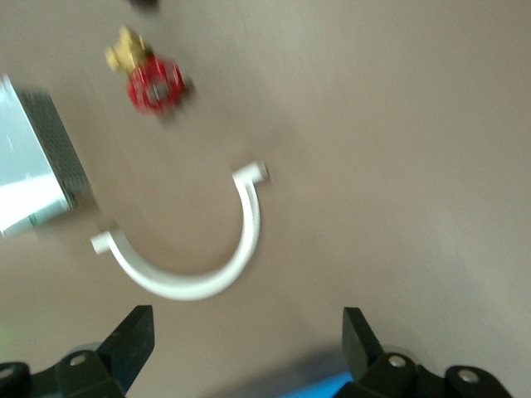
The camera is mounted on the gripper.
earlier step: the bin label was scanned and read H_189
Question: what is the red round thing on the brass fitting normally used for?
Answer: it's normally turned by hand to open or close a valve.

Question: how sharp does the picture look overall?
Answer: a bit soft and blurry

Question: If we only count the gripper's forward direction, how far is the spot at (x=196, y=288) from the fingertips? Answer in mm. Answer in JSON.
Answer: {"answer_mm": 150}

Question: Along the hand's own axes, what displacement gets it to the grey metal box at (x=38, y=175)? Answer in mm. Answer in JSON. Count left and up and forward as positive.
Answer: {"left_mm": 216, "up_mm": 76, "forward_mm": 157}

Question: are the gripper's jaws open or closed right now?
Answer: the gripper is open, with a wide gap between its two black fingers.

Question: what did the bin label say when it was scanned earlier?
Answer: the bin label read H_189.

